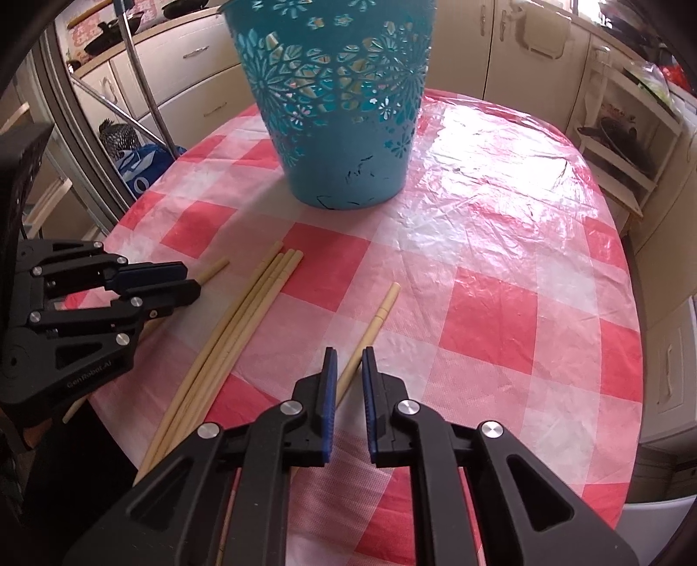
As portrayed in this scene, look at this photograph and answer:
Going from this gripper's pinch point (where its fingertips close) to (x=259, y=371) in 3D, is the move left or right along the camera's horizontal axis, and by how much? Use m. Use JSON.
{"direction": "left", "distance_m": 0.048}

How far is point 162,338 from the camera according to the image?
0.140 m

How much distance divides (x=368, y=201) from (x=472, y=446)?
0.164 metres

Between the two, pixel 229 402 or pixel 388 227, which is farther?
pixel 388 227

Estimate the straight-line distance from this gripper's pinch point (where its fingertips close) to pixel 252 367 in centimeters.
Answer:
5.3

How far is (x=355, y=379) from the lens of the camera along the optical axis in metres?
0.124

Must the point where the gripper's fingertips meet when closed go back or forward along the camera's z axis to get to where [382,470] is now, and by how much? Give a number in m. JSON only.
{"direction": "back", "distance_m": 0.031}

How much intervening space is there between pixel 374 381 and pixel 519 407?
81 millimetres

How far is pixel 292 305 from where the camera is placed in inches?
5.85

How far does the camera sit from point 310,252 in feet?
0.552

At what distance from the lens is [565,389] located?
0.105 m

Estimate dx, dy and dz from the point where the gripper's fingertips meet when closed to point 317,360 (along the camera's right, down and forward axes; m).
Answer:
(-0.018, -0.002, 0.001)

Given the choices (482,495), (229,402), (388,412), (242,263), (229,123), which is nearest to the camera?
(482,495)

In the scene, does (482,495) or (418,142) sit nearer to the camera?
(482,495)

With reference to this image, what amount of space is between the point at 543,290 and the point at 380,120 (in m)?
0.144

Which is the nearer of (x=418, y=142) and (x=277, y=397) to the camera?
(x=277, y=397)

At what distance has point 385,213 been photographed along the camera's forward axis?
0.184 meters

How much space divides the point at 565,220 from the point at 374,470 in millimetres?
236

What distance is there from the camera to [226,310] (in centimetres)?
14.9

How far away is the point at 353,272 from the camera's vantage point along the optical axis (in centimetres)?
15.8

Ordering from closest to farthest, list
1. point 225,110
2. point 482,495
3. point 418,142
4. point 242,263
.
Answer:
point 482,495
point 242,263
point 418,142
point 225,110

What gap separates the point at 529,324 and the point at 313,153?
0.535 feet

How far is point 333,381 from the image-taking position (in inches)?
3.79

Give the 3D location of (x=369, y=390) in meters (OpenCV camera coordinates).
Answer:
(0.007, 0.035, 0.091)

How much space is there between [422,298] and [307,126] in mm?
116

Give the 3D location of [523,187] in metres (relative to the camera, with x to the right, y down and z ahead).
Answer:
(0.157, -0.095, 0.193)

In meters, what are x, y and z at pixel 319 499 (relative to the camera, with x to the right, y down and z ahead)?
(-0.014, 0.093, 0.092)
